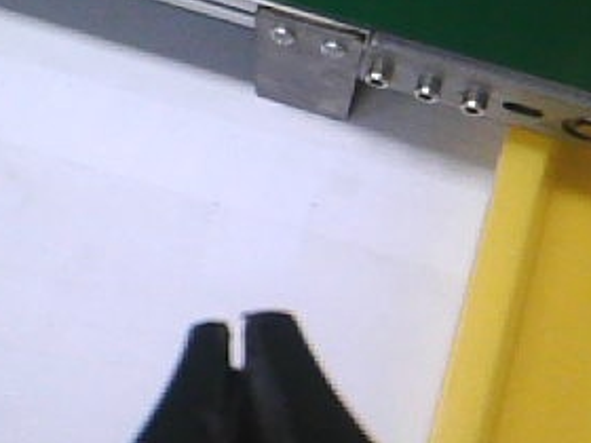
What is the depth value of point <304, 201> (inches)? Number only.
14.0
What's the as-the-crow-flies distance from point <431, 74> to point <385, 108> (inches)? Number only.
2.6
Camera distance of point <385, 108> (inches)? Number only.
14.4
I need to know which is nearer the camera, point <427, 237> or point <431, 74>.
point <431, 74>
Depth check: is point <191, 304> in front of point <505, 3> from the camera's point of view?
No
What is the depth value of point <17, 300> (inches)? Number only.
13.5
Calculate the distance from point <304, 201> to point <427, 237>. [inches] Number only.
1.7
